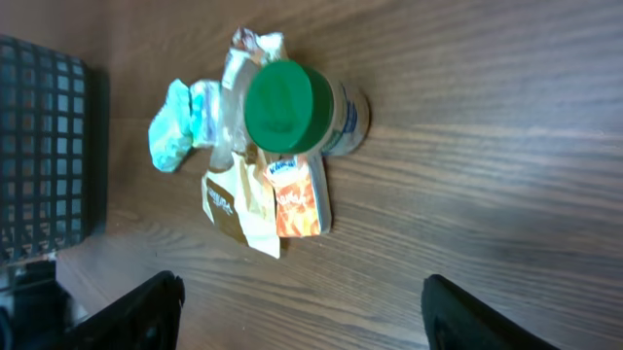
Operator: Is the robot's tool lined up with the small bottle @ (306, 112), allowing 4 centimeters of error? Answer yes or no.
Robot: Yes
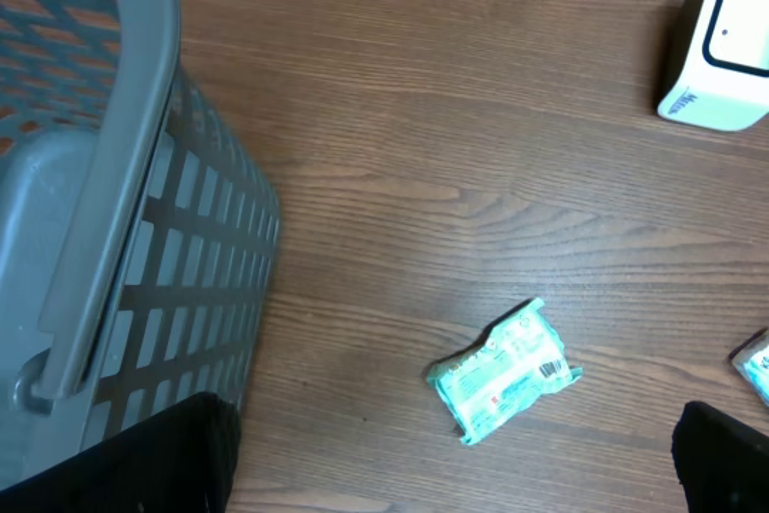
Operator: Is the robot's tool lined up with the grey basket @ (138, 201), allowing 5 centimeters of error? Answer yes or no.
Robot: No
